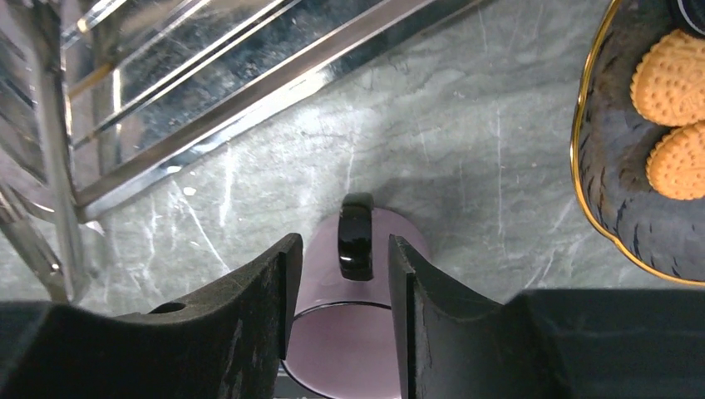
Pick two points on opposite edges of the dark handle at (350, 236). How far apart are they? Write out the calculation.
Physical size ≈ 1.5 cm
Endpoints: (337, 236), (371, 237)
Apparent size = √((371 - 337)² + (237 - 236)²) = 34 px
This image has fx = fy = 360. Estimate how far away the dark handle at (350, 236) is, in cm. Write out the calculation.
Depth = focal length × physical size / apparent size = 360 × 1.5 / 34 = 15.9 cm
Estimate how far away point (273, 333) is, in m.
0.10
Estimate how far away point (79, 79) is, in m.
0.20
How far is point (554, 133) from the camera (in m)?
0.20
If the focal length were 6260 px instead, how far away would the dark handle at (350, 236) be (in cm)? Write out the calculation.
Depth = focal length × physical size / apparent size = 6260 × 1.5 / 34 = 276.2 cm
